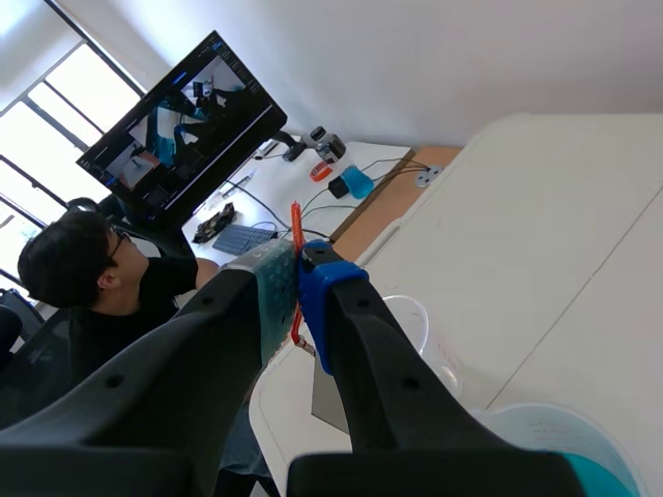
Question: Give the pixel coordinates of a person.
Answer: [92, 291]

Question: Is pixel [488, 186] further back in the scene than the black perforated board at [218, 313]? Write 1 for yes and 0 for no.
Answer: no black perforated board in this image

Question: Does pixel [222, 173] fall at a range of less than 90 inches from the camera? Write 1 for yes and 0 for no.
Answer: 1

